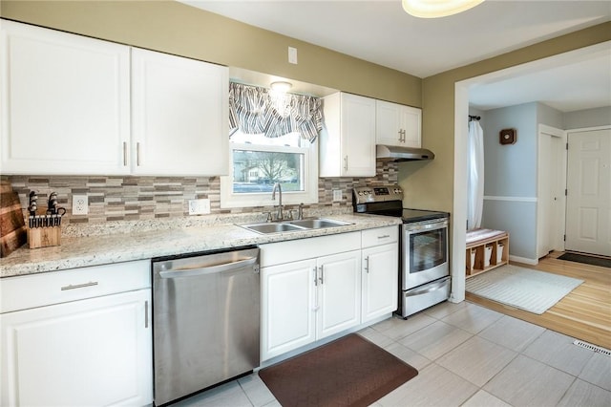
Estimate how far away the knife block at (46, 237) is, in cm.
159.4
